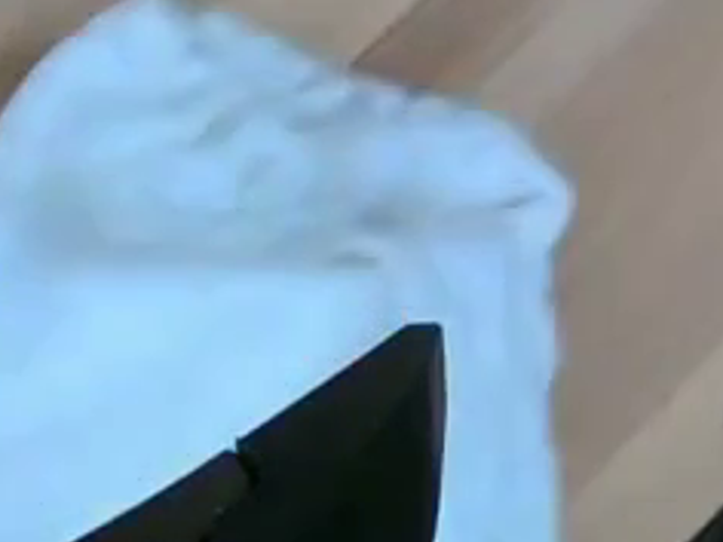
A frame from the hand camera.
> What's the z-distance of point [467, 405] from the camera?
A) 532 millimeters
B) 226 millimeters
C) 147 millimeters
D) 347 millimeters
B)
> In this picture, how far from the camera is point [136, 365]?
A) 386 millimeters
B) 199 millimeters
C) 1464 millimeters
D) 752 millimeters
B)
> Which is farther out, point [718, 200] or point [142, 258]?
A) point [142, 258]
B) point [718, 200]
B)
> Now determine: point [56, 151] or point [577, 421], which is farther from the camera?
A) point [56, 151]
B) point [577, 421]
B)
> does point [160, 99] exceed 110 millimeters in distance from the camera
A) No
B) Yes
B)
